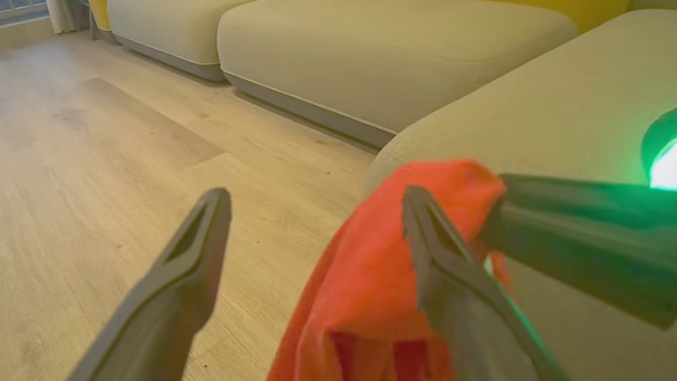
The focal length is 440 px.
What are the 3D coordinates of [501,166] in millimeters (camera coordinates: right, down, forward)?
(197, -29, 533)

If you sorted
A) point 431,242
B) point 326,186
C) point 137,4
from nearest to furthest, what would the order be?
point 431,242
point 326,186
point 137,4

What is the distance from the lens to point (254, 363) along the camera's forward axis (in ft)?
2.529

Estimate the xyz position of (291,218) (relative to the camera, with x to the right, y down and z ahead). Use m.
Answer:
(-0.121, 0.069, 1.103)

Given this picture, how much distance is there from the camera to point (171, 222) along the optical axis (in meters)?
1.119

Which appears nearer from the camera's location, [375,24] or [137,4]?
[375,24]

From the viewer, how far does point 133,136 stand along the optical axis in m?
1.563

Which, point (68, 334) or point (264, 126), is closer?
point (68, 334)

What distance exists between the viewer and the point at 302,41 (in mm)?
1352

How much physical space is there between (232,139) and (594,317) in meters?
1.250

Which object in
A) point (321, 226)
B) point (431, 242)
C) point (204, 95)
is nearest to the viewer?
point (431, 242)

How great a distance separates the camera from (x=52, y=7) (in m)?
3.115

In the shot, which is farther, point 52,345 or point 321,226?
point 321,226

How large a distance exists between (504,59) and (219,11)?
1261mm

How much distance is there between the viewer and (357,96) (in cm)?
125.6

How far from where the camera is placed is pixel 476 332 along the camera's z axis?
7.0 cm

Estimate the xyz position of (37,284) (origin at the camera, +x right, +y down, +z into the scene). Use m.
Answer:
(-0.663, 0.207, 0.952)

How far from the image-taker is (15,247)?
1.061 m

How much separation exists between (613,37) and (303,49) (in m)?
0.840

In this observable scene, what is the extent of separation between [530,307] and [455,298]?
0.505m

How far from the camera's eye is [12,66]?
251.3cm

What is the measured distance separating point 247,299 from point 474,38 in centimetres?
80.8

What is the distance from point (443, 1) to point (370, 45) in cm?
41.8
